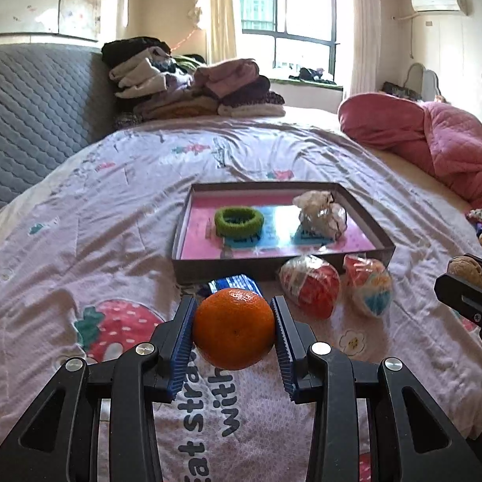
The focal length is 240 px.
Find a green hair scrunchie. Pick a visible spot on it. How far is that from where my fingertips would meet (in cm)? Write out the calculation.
Where the fingertips would meet: at (235, 303), depth ≈ 13.1 cm
Green hair scrunchie: at (247, 226), depth ≈ 35.0 cm
Forward = object depth - fingertip depth = 35.0 - 13.1 = 21.9 cm
Right of the fingertips ≈ 1.7 cm
Down from the fingertips ≈ -5.4 cm
Distance = sqrt(forward^2 + right^2 + down^2) = sqrt(21.9^2 + 1.7^2 + (-5.4)^2) = 22.6 cm
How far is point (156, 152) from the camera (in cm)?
67.6
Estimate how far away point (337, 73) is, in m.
2.731
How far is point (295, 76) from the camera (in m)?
2.547
